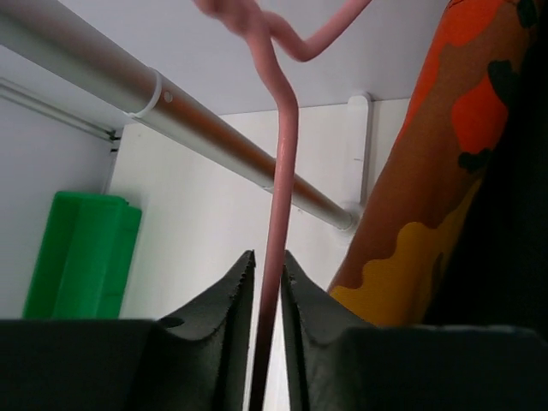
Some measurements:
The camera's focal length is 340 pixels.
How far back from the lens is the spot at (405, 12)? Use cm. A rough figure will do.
31 centimeters.
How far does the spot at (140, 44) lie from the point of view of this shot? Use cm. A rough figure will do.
43 centimeters.
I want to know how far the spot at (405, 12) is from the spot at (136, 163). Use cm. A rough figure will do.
59 centimeters.
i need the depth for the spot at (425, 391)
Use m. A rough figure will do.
0.03 meters.
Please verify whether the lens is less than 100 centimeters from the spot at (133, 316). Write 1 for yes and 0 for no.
1
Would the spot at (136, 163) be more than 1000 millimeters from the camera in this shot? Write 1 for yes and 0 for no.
0
